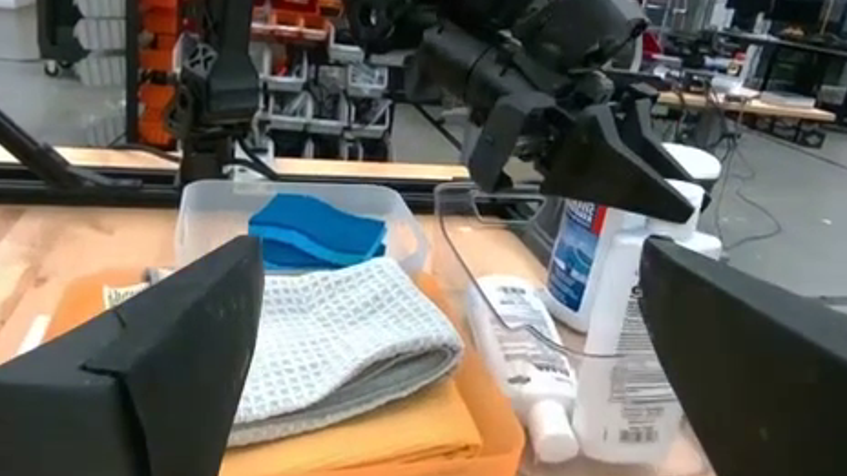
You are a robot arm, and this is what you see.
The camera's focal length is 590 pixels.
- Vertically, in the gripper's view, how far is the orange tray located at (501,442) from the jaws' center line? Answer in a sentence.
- Looking through the wrist camera, the vertical separation between the gripper's forward line and the orange tray located at (501,442) is 19.9 cm down.
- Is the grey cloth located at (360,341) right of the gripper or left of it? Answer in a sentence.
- For alignment with the grey cloth located at (360,341), the direction of travel is left.
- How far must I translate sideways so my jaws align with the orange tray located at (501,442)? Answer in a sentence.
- Measured left/right from the fingertips, the orange tray located at (501,442) sits 4.2 cm to the right.
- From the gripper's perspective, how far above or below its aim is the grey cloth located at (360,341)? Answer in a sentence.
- Relative to where the jaws point in the wrist view, the grey cloth located at (360,341) is 16.5 cm down.
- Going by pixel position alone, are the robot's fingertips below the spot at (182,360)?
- No.
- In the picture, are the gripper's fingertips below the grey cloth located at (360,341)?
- No.
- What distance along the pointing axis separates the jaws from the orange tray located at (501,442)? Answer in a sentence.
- The gripper's remaining advance to be level with the orange tray located at (501,442) is 14.6 cm.
